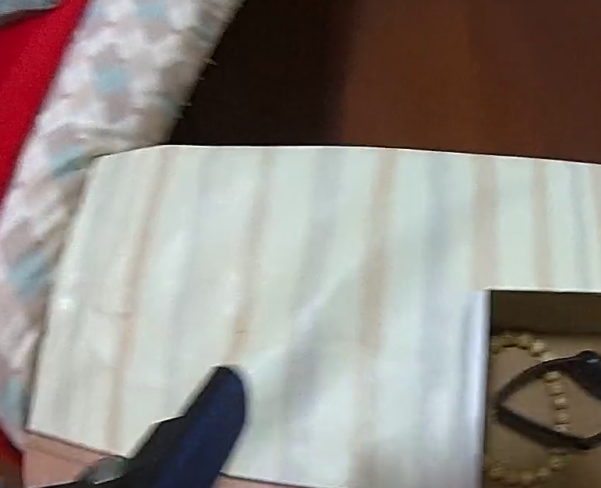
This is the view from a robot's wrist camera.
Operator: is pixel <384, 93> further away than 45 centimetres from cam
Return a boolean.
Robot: True
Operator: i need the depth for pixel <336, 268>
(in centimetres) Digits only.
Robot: 28.5
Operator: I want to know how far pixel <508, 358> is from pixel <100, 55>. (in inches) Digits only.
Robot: 16.1
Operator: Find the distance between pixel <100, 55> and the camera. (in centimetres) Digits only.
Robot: 38.8
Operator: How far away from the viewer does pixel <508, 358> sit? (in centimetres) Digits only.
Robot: 24.1
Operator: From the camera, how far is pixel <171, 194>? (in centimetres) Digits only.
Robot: 33.3
